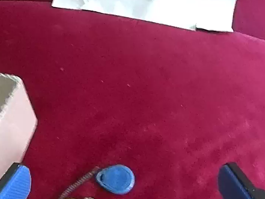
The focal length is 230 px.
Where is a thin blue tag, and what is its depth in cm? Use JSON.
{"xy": [116, 179], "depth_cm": 19.4}
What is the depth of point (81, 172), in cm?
19.9
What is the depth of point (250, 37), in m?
0.352
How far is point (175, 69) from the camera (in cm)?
28.2
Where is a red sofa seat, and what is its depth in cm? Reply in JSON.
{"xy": [205, 123], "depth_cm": 23.7}
